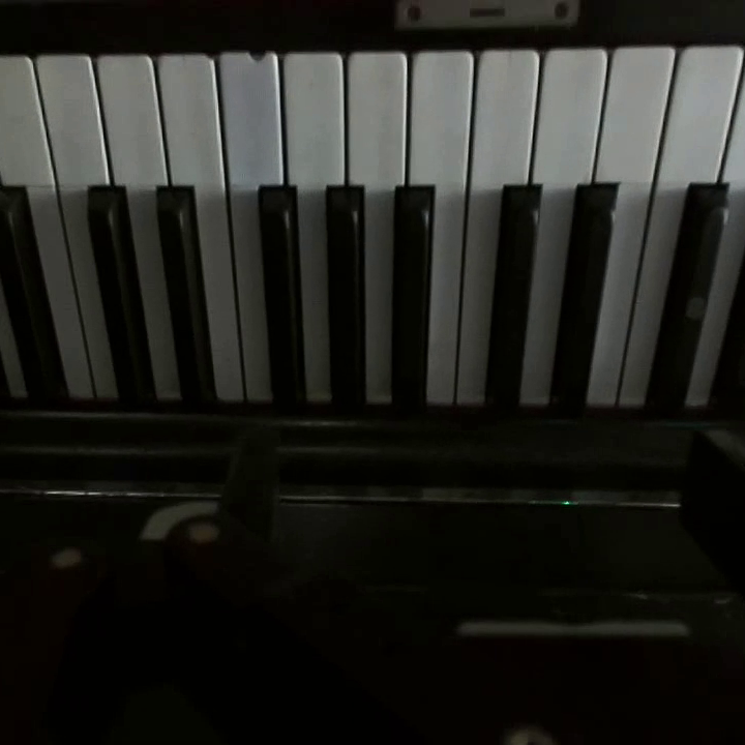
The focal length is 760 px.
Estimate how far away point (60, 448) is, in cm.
33.3
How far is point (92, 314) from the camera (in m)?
0.334
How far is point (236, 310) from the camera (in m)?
0.328
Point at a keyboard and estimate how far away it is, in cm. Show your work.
Location: (565, 229)
Opposite edges: (329, 51), (329, 410)
Size in pixels = 410 - 51 = 359 px
True size ≈ 15.0 cm
Distance from the camera = focal length × true size / size in pixels = 760 × 15.0 / 359 = 31.8 cm
